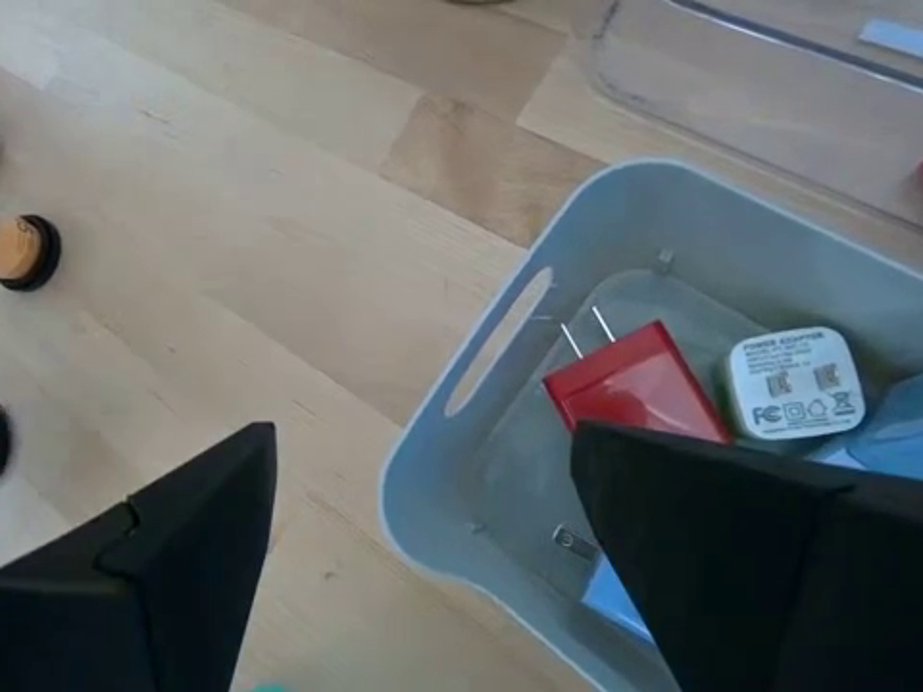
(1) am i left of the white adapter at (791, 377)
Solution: Yes.
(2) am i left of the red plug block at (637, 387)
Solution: Yes.
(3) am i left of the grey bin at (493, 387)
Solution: Yes.
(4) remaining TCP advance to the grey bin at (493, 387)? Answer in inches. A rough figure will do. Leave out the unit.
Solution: 4
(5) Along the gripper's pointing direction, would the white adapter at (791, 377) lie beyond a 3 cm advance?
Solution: Yes.
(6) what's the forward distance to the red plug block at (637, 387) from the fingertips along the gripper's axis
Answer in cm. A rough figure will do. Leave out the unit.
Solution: 10
